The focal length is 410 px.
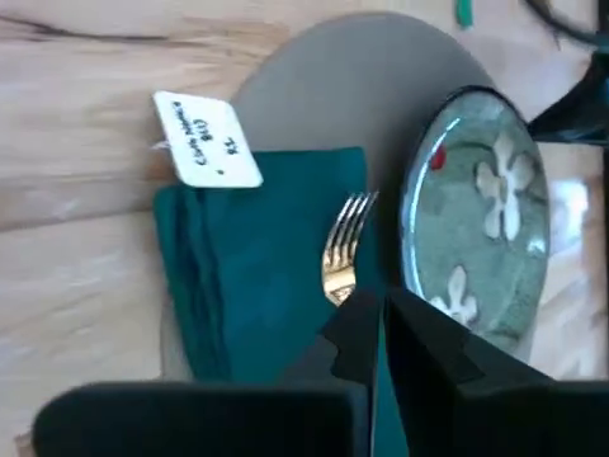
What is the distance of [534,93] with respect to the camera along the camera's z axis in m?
0.400

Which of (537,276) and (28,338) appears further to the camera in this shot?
(537,276)

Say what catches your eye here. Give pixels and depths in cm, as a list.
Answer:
- white paper tag (207, 141): 18.0 cm

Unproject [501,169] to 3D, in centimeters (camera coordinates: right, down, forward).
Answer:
(16.6, -5.0, 32.9)

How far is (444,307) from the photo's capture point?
29.0 cm

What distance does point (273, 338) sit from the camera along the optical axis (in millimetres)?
209

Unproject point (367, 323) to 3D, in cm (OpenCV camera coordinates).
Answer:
(1.2, 1.8, 7.7)

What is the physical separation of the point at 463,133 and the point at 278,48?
0.154m

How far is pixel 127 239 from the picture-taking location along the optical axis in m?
0.174

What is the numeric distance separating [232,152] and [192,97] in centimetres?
3.1

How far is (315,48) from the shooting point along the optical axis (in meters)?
0.230

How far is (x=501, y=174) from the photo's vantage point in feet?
1.080

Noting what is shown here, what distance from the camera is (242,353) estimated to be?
199mm

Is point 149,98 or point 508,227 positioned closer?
point 149,98

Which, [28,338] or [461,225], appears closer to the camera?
[28,338]

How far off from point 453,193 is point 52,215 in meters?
0.244

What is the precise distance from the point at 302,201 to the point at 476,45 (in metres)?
0.231

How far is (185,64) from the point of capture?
0.187 meters
